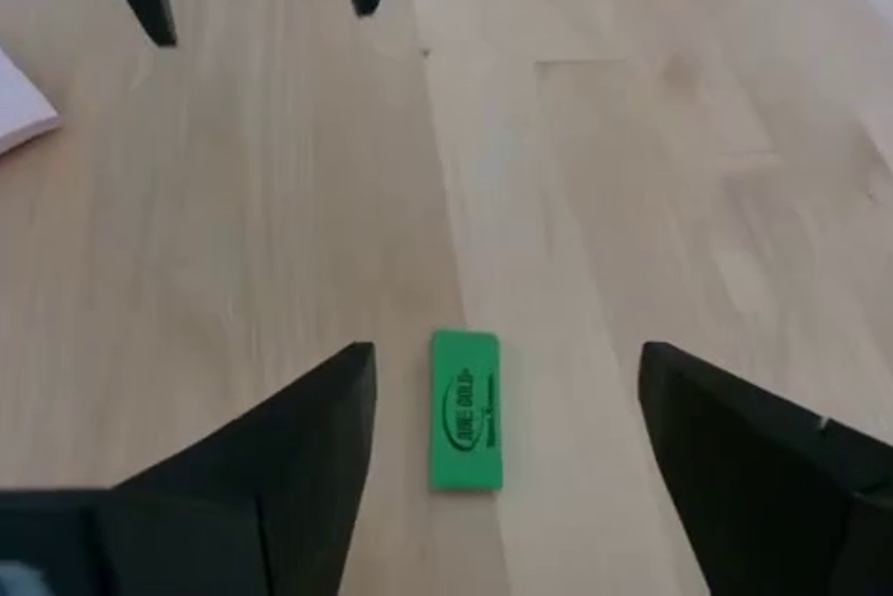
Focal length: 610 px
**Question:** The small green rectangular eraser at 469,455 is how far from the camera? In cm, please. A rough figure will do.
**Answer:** 17 cm

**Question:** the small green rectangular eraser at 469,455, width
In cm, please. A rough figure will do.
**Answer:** 2 cm

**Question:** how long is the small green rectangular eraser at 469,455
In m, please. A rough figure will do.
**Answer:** 0.05 m

